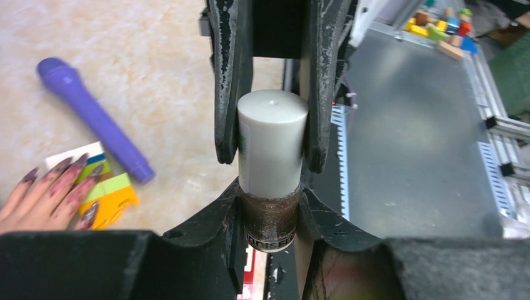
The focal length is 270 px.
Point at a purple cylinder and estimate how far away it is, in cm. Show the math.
Position in the image: (59, 75)
Edges: (43, 60), (153, 175)
Apparent size = √((153 − 43)² + (175 − 60)²) = 159 px
Real size ≈ 23.2 cm
Depth = focal length × real size / apparent size = 270 × 23.2 / 159 = 39.4 cm
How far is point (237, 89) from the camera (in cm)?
8.6
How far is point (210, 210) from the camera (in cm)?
9.6
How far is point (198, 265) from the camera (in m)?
0.051
